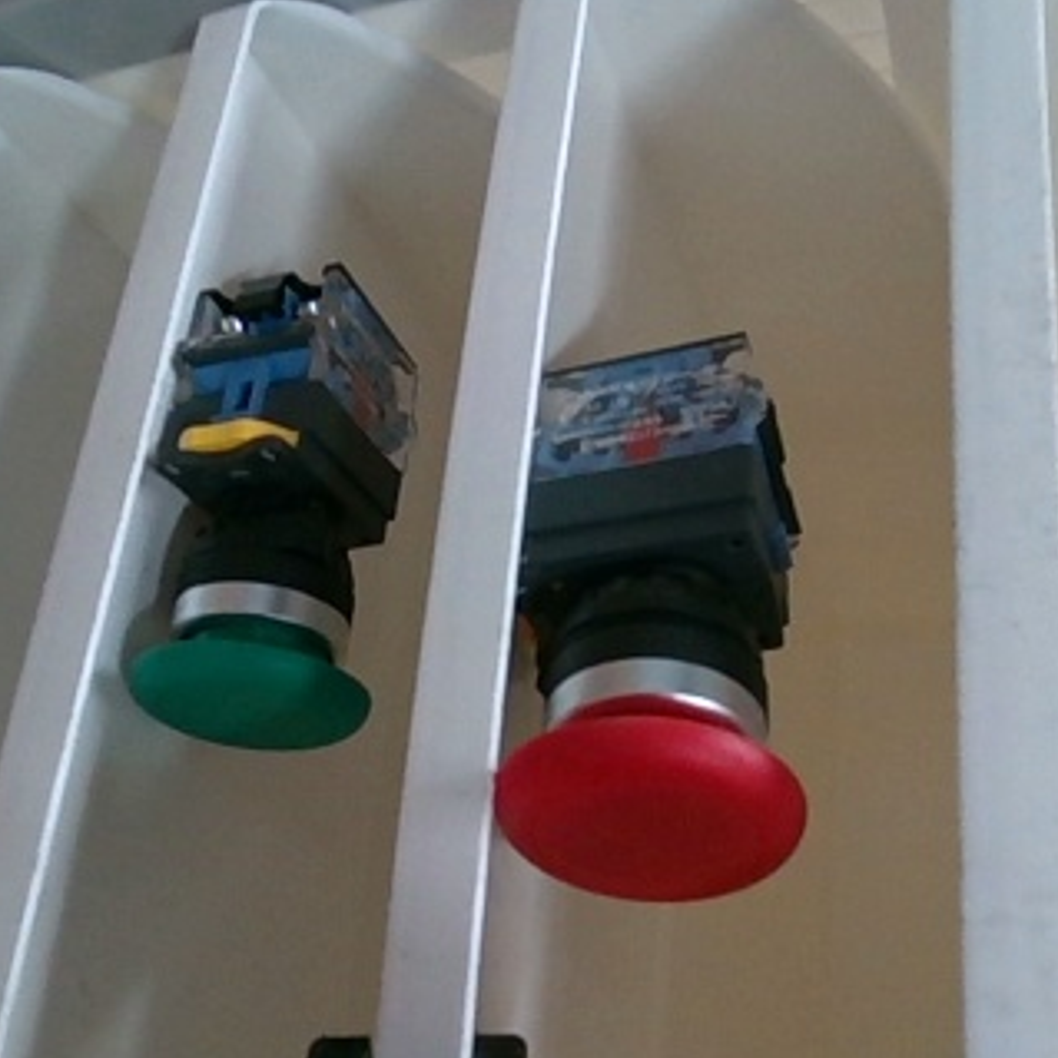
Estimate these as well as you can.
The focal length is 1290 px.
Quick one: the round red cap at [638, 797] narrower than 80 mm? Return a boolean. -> true
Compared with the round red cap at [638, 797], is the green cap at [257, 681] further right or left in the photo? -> left
